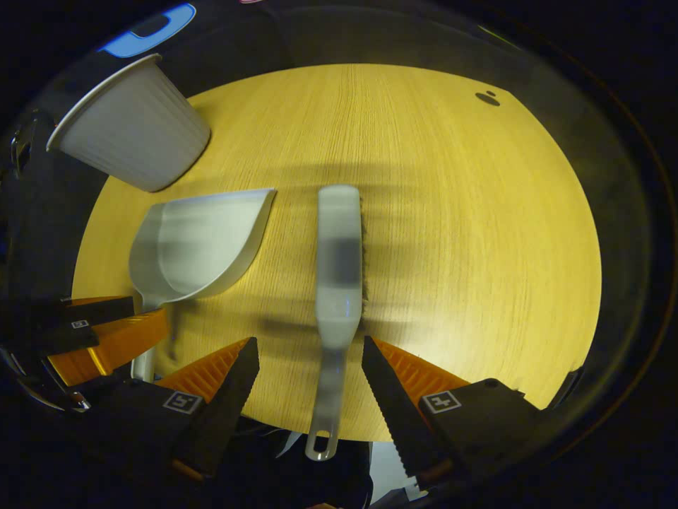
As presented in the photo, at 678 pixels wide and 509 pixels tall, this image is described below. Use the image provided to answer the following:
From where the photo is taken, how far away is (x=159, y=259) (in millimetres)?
234

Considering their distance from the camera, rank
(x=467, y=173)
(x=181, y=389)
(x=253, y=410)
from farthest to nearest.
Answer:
(x=467, y=173) → (x=253, y=410) → (x=181, y=389)

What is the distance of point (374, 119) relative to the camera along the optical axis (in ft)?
0.883

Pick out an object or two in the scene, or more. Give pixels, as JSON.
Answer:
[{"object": "small broom", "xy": [340, 268]}]

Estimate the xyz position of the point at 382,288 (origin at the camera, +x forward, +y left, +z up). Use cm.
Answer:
(21.4, -4.3, -3.6)

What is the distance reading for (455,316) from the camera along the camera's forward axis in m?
0.200

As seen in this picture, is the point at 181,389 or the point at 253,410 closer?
the point at 181,389

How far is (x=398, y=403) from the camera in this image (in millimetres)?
79

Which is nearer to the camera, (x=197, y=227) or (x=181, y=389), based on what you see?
(x=181, y=389)

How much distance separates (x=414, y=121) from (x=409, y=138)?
4.8 centimetres

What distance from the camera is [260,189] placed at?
0.248 metres

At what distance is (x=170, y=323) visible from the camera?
8.54 inches

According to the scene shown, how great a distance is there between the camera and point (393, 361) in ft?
0.367

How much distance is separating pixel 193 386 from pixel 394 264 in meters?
0.199

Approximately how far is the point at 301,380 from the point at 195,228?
9.48 inches

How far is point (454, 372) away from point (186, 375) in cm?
23.8

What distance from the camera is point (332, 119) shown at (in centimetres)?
27.5

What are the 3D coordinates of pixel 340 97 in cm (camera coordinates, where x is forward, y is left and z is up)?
(29.1, -1.7, 29.8)
